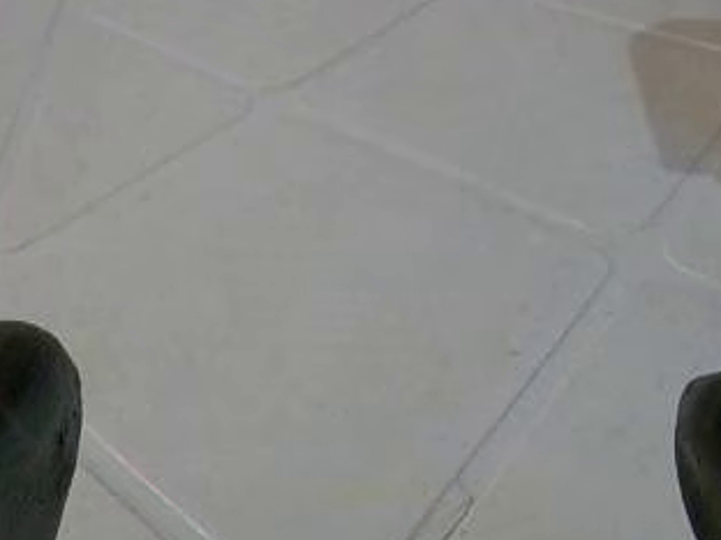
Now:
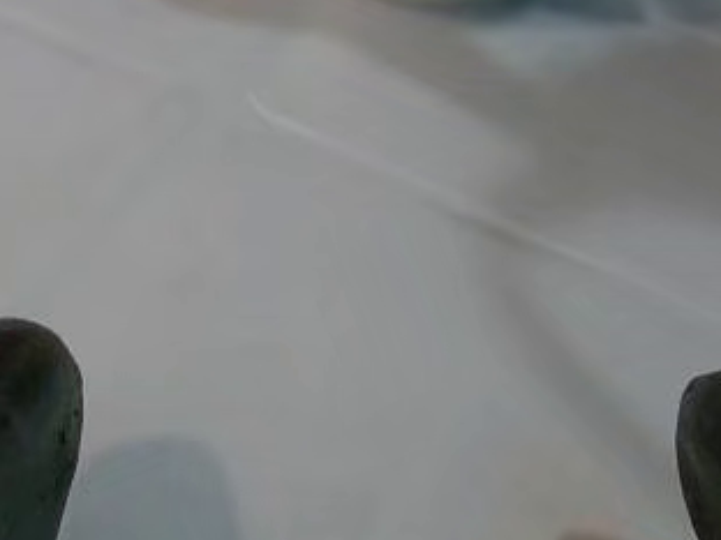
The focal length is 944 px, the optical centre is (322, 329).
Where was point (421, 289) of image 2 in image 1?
out of view
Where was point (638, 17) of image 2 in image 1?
out of view
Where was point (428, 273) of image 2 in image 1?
out of view
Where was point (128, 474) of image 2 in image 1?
out of view
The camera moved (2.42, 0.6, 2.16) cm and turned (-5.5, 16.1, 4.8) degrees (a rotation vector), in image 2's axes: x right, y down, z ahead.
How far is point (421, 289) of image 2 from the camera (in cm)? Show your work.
Match in image 1: out of view, so can't triangulate
Depth ~ 15.1 cm
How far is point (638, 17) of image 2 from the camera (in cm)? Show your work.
Match in image 1: out of view, so can't triangulate
Depth ~ 22.9 cm
